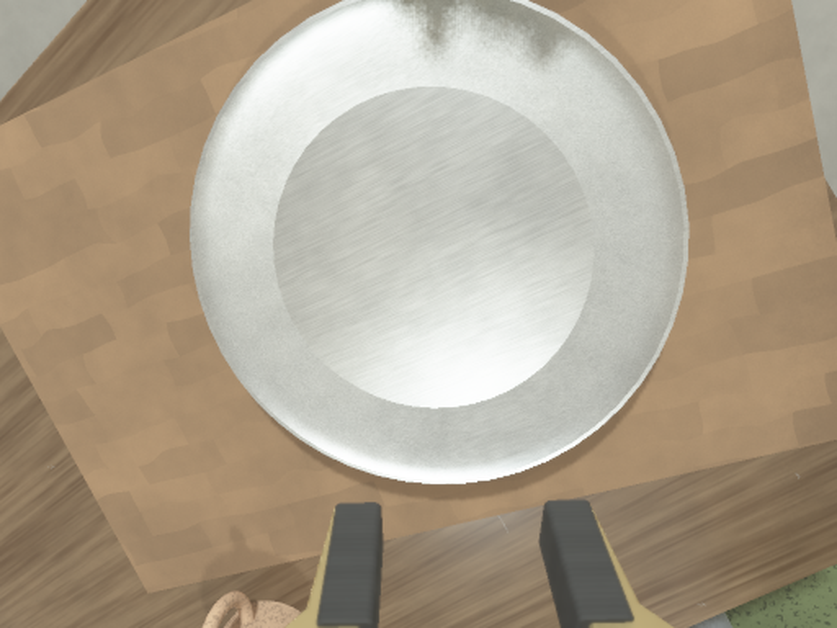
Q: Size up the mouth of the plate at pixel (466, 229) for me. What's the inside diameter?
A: ~270 mm.
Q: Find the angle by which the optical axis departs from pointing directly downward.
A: ~17 deg.
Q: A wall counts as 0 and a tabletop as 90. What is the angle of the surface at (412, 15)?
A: ~67 deg.
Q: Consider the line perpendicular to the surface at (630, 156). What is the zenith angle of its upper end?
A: ~20 deg.
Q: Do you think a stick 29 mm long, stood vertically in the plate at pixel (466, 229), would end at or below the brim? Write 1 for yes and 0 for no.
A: 0
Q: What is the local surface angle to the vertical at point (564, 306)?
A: ~90 deg.
